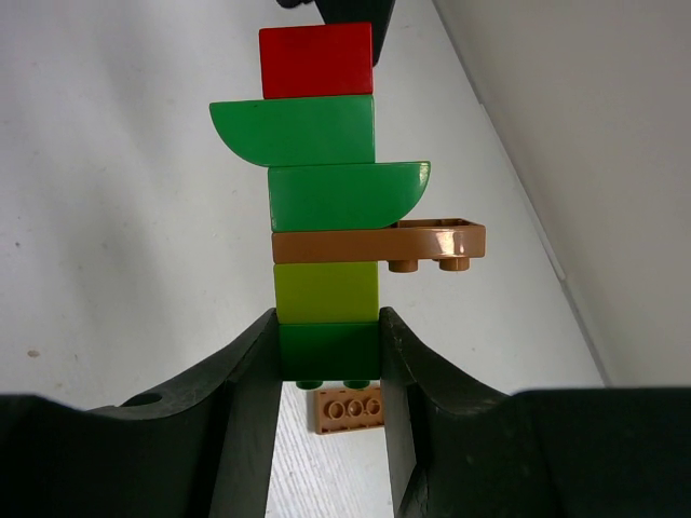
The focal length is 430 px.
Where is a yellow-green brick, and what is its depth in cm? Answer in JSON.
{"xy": [325, 291], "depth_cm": 13.1}
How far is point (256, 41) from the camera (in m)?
0.395
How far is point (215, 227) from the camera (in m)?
0.330
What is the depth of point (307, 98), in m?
0.122
